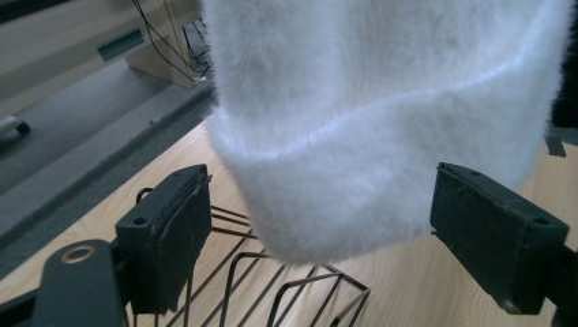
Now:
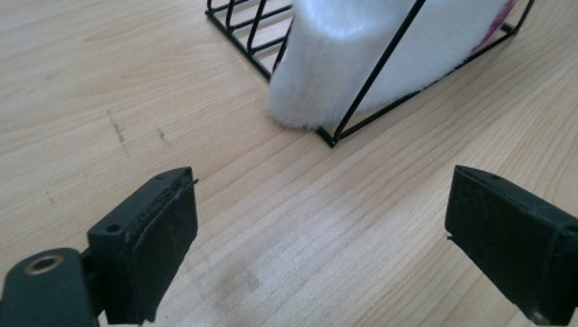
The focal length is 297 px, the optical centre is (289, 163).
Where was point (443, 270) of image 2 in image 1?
out of view
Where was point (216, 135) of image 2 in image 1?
out of view
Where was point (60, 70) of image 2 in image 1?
out of view
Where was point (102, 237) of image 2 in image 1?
on the gripper
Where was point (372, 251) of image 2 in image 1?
out of view
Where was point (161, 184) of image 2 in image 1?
on the gripper
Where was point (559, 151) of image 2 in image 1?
out of view
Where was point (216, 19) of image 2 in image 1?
out of view
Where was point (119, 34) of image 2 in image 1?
out of view
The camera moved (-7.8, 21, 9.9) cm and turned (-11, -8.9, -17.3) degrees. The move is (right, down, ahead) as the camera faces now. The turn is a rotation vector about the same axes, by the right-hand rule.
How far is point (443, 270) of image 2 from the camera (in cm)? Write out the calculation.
Match in image 1: out of view, so can't triangulate
Depth ≈ 13.9 cm
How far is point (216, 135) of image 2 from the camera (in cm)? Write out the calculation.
Match in image 1: out of view, so can't triangulate
Depth ≈ 17.8 cm
